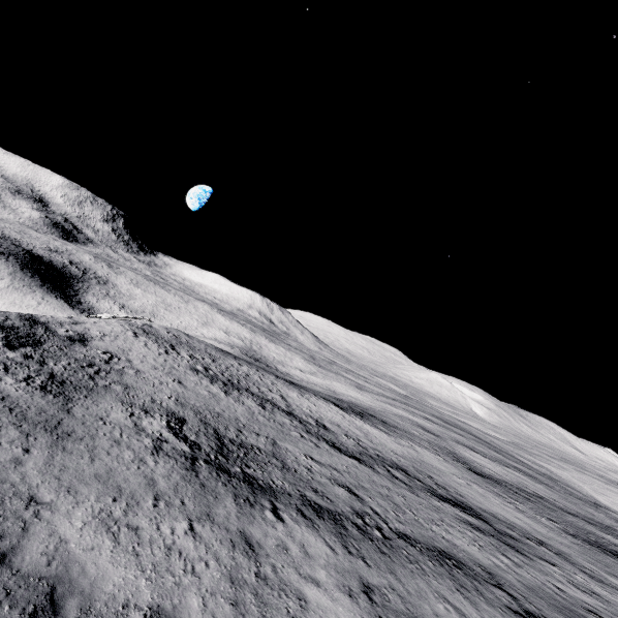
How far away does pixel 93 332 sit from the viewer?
1210 inches

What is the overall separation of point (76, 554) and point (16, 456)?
4906 mm

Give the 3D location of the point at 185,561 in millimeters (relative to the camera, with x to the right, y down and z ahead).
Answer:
(-3530, 7220, 9450)

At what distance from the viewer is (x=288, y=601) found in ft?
31.7

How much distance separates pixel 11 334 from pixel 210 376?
1624 centimetres

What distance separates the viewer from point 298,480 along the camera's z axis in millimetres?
18362

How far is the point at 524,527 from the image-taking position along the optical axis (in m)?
28.3

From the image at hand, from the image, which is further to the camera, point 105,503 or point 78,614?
point 105,503

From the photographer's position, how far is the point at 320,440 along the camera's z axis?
28.6 metres

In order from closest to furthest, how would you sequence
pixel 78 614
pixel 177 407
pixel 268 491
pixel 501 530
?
pixel 78 614 < pixel 268 491 < pixel 177 407 < pixel 501 530

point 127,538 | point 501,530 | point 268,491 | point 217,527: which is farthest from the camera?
point 501,530

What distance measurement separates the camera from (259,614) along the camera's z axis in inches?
348

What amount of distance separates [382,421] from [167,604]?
50749 millimetres

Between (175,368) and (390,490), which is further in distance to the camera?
(175,368)

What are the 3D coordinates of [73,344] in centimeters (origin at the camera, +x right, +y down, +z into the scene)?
(-1817, 283, 2515)

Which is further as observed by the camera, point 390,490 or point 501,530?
point 501,530

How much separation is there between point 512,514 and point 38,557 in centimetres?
3666

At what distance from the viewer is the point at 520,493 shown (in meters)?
44.1

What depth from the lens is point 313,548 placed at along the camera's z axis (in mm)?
12661

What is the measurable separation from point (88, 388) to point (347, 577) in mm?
16707

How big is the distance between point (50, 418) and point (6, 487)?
5.50 m

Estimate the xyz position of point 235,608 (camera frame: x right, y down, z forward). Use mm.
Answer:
(-1939, 7820, 8700)

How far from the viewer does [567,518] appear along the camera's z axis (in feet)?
136
